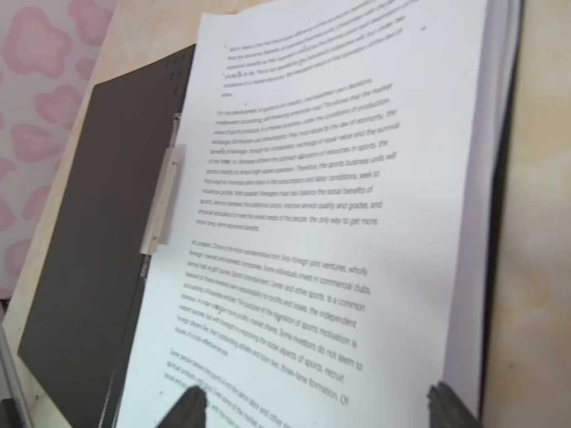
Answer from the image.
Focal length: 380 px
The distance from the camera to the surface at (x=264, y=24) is 0.252 m.
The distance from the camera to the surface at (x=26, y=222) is 0.600 m.
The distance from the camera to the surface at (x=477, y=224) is 0.131 m.
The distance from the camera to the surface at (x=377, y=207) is 0.161 m.
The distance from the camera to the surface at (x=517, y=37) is 0.136 m.
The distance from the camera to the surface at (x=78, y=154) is 0.464 m.
